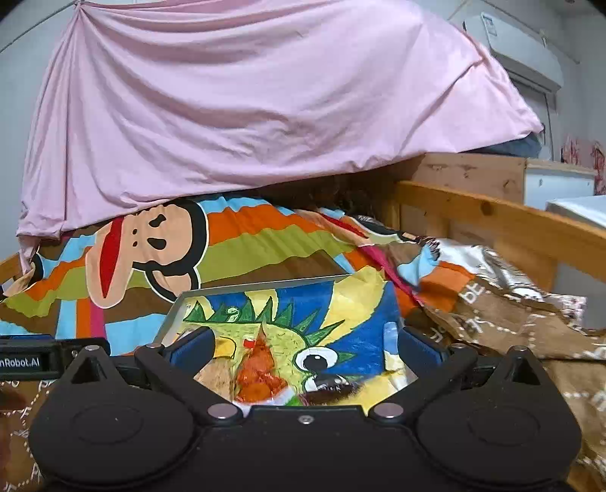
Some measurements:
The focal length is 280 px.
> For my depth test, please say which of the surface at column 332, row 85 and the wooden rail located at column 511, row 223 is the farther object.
The surface at column 332, row 85
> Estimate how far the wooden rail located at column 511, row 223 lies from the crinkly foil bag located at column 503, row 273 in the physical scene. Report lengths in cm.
8.3 centimeters
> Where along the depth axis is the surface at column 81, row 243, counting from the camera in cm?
55.0 centimeters
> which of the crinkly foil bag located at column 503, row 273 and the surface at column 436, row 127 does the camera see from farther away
The surface at column 436, row 127
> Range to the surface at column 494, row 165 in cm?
37.3 centimeters
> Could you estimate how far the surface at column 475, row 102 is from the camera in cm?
49.8 centimeters
